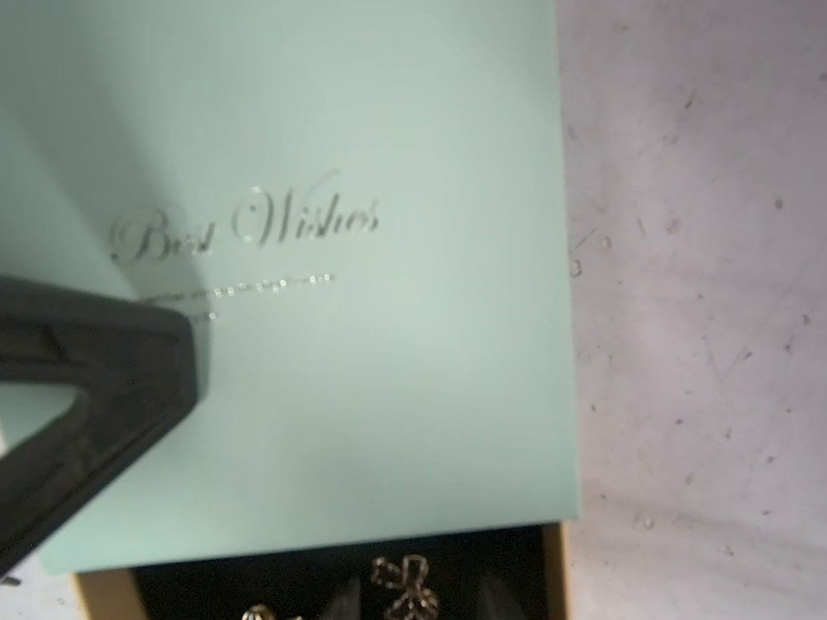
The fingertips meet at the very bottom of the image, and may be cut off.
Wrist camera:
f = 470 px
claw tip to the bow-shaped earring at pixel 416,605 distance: 1.5 cm
